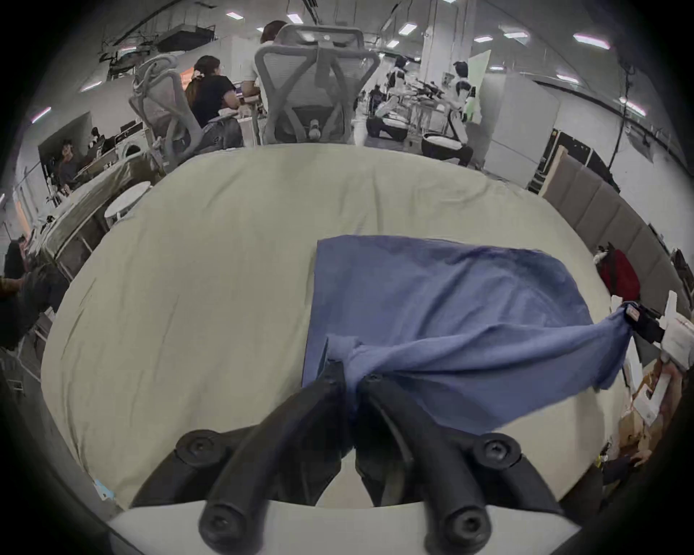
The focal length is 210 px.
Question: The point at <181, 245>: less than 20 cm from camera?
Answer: Nope

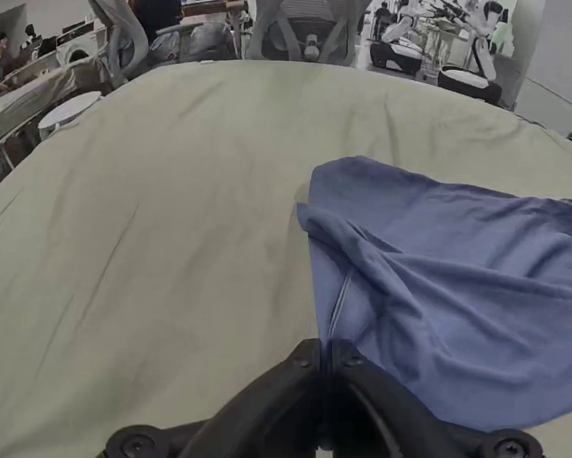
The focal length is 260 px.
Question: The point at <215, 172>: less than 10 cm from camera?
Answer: Nope

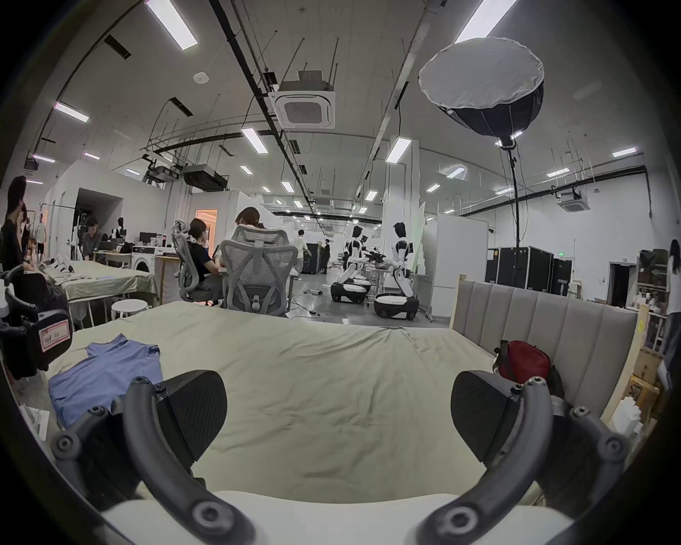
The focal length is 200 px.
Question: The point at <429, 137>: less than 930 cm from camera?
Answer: Yep

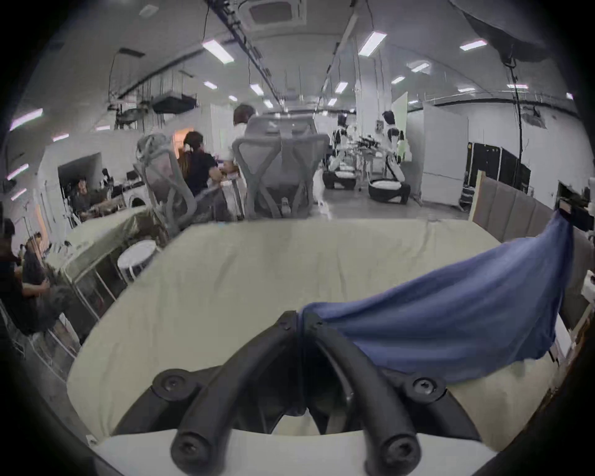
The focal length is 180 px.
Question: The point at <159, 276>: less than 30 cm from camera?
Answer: Nope

